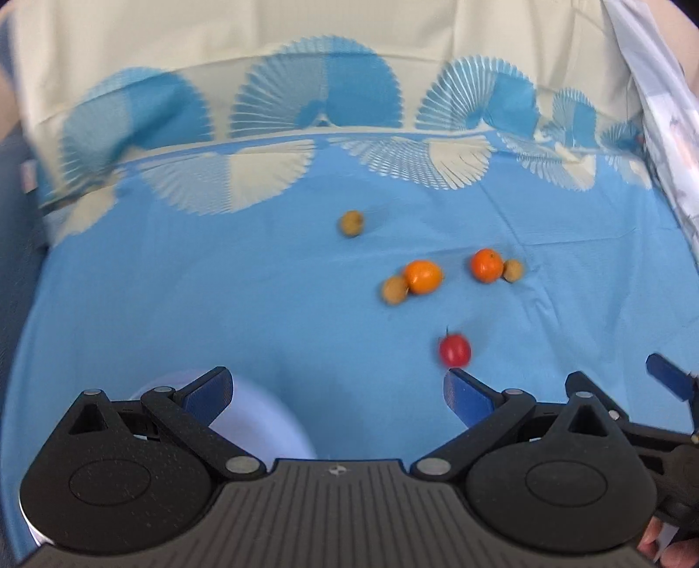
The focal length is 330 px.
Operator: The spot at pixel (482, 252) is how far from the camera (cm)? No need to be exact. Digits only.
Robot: 34
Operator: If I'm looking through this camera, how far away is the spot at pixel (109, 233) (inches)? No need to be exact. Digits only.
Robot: 14
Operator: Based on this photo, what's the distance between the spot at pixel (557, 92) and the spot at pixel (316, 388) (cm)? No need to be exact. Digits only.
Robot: 71
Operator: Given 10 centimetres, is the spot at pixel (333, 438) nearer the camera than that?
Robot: no
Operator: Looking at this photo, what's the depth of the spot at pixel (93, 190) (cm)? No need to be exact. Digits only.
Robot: 39
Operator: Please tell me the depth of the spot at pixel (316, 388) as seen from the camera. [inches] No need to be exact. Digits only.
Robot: 11
